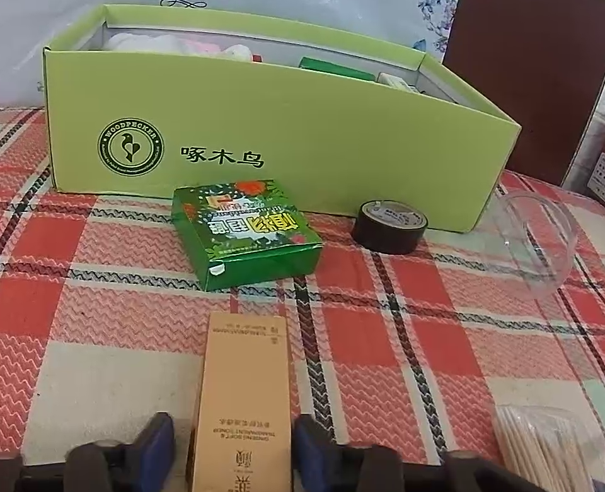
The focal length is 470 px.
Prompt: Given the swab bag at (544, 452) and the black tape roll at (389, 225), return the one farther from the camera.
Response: the black tape roll

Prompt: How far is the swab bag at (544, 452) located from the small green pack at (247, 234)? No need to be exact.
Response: 0.17 metres

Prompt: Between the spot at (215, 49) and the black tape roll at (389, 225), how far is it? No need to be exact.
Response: 0.17 metres

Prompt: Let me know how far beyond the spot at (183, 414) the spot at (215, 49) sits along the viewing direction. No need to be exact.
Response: 0.15 metres

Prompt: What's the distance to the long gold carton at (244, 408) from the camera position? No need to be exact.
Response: 0.14 metres

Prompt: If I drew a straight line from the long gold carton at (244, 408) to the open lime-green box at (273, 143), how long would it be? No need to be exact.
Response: 0.16 metres

